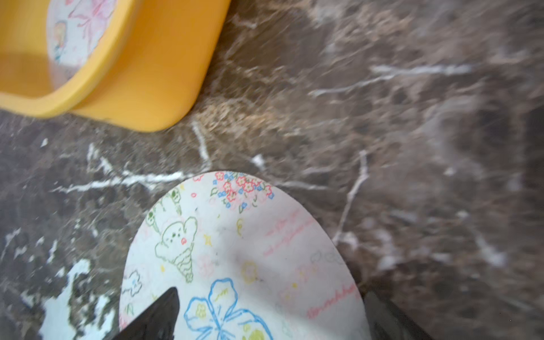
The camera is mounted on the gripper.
What forward advance puts the fingertips level with the coaster at <229, 241>?
Around 3.2 cm.
so is the coaster at <229, 241> left of the tool tip or what
Yes.
